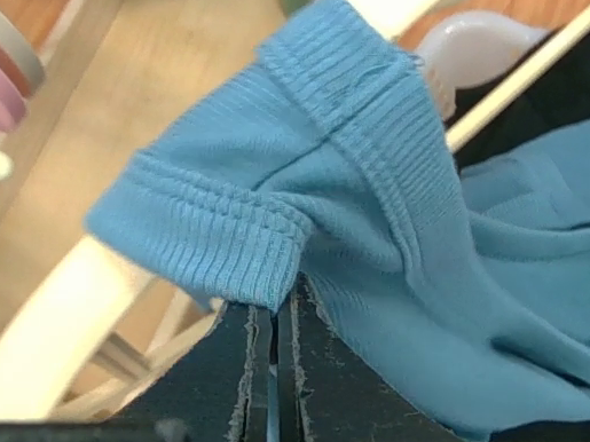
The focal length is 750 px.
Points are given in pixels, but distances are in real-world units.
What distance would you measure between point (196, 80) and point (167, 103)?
0.108 feet

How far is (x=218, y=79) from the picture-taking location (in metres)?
0.66

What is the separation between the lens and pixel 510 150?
0.42 metres

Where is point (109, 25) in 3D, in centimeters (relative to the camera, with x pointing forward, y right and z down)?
(70.1, -17.8, -18.7)

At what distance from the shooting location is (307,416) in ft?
0.26

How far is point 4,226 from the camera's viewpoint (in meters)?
0.65

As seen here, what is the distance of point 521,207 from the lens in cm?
38.7

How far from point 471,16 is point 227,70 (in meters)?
0.23

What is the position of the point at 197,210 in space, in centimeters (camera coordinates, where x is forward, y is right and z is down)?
(11.7, -1.5, -0.2)

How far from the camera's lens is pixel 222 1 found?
2.244 feet

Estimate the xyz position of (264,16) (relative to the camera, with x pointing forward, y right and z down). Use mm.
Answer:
(668, -28, -186)

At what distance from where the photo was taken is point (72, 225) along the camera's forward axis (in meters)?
0.64

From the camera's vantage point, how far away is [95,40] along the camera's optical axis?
0.69m

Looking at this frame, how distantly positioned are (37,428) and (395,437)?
1.87 inches

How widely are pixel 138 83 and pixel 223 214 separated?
587 millimetres

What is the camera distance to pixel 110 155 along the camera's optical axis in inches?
25.80

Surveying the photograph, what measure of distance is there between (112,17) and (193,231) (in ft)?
2.09
